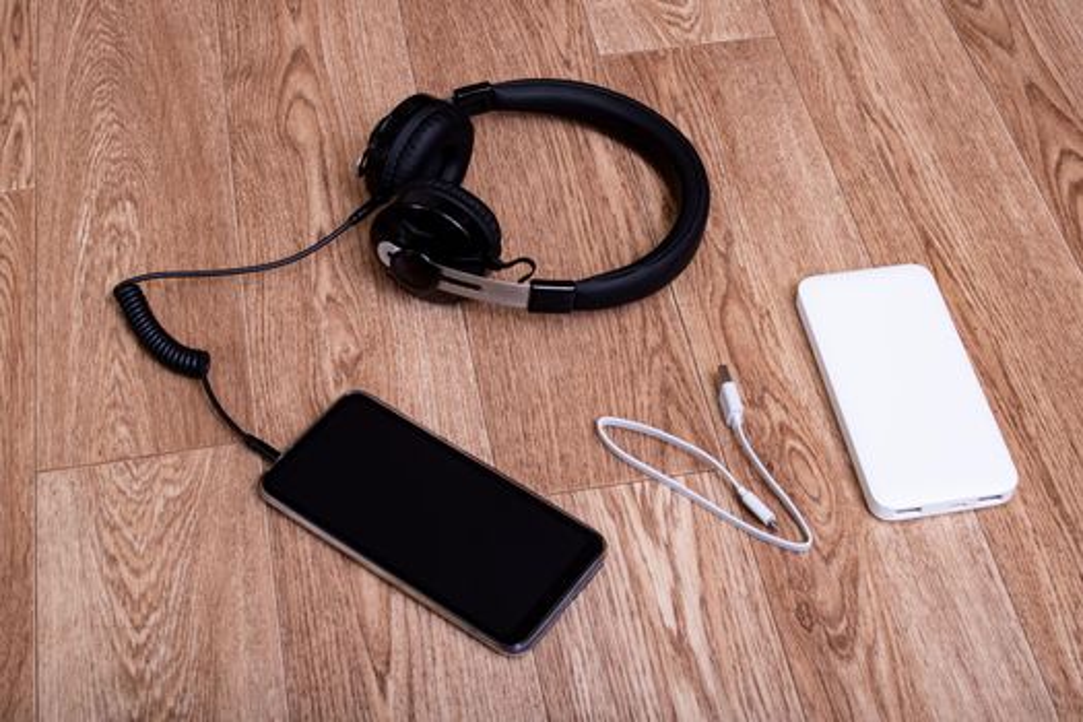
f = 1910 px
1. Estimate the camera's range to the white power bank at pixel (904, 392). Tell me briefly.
That's 33 in.
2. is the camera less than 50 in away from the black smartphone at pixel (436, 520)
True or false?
True.
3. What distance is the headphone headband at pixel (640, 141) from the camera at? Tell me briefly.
36 in.
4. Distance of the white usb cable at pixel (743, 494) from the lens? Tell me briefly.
Roughly 32 in.
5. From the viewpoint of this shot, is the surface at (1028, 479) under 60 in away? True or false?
True.
